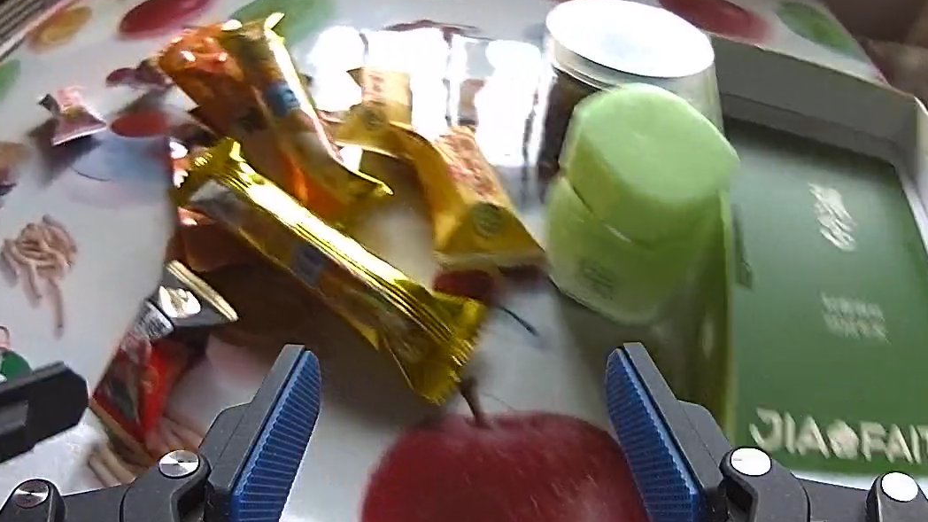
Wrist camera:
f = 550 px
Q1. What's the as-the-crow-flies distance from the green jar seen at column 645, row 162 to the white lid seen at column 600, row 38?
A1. ~3.2 inches

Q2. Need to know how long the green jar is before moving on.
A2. About 3.0 inches, I think.

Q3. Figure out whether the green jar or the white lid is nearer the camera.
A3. I'd say the green jar.

